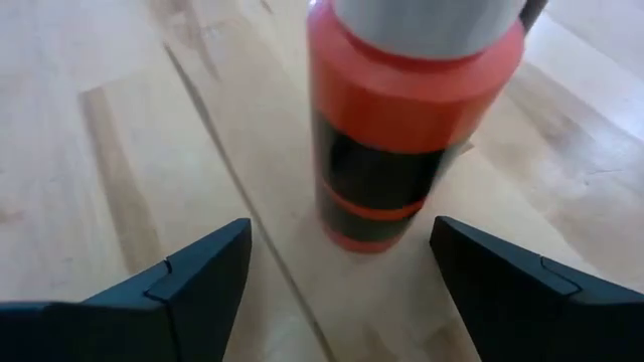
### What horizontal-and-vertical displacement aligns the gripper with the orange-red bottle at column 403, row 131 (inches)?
right 0.1, then up 1.8

